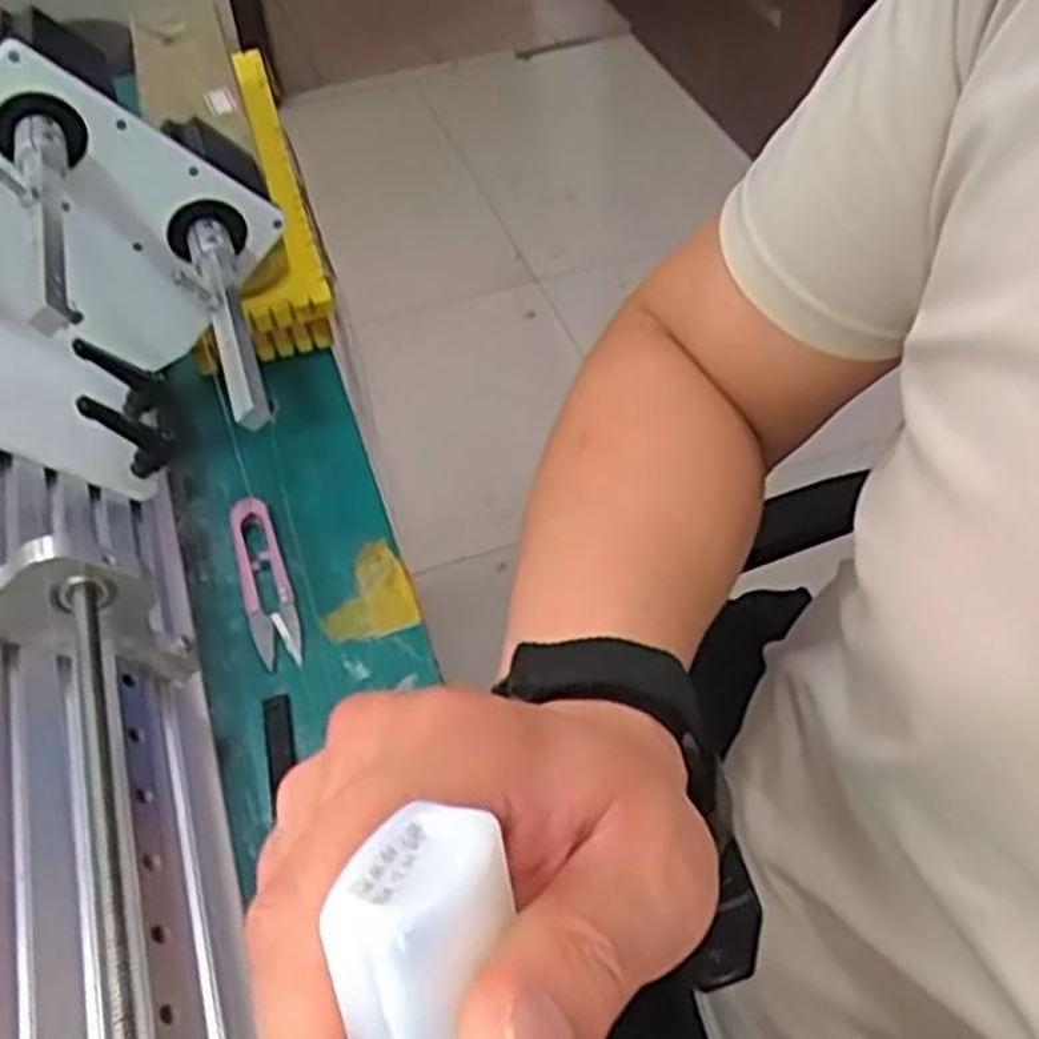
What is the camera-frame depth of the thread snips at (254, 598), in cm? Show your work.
Edge pixels: (237, 500), (273, 671)
Real size parallel to the image plane ≈ 8.2 cm
Size in the image = √((273 - 237)² + (671 - 500)²) = 175 px
Focal length ≈ 1040 px
Depth = focal length × real size / size in the image = 1040 × 8.2 / 175 = 48.7 cm
